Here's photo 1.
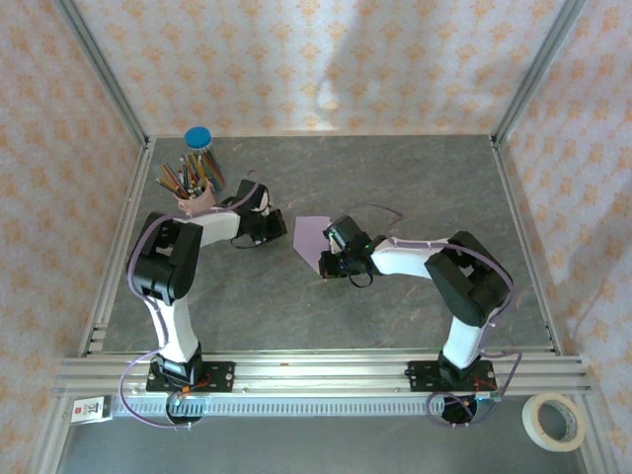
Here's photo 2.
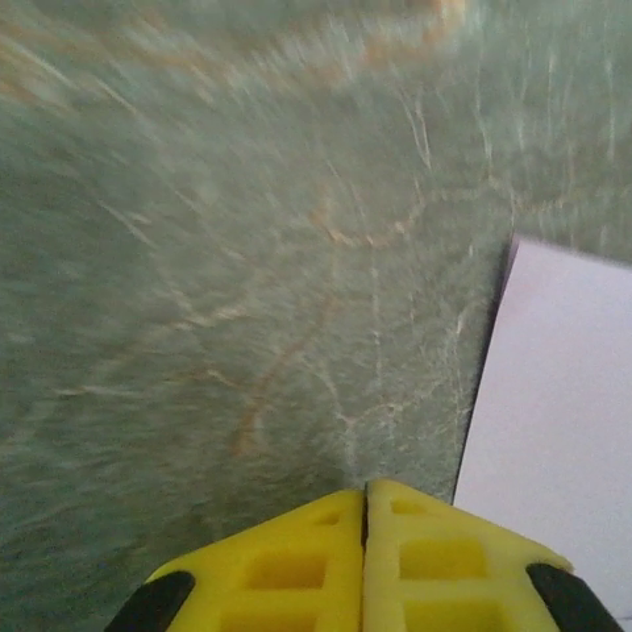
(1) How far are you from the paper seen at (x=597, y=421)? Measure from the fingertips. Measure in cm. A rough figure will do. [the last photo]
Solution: Around 8 cm.
